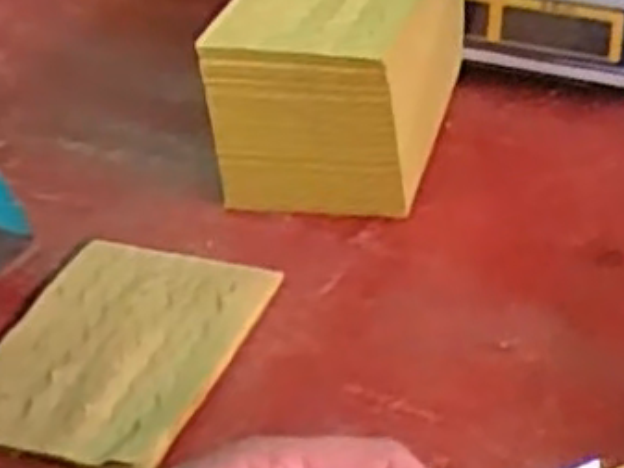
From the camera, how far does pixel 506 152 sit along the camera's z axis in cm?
73.6

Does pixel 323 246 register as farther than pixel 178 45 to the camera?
No

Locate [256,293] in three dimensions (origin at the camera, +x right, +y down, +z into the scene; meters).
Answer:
(-0.030, 0.032, 0.651)

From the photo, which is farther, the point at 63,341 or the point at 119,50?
the point at 119,50

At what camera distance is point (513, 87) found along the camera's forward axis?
2.540ft

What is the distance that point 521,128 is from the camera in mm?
750

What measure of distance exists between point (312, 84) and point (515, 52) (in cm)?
18.8

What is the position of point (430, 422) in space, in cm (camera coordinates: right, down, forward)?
(5.7, 9.1, 56.8)

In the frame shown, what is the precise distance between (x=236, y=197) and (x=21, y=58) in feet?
0.951

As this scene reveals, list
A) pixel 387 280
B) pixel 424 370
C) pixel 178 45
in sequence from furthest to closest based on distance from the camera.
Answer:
pixel 178 45
pixel 387 280
pixel 424 370

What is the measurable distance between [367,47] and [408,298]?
138 millimetres

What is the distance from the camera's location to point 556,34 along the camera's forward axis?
0.757 m

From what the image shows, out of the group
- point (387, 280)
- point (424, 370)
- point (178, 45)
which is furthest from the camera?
point (178, 45)

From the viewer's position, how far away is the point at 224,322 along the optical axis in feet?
2.088

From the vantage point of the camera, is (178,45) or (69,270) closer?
(69,270)

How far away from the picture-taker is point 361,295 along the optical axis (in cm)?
64.0

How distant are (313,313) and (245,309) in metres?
0.038

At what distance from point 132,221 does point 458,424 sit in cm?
25.9

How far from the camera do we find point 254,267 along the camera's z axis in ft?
2.195

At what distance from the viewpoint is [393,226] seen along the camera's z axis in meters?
0.689

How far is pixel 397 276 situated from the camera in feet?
2.129

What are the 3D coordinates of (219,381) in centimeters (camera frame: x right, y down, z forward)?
(-4.6, 7.4, 60.1)

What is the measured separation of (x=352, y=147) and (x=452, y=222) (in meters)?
0.074
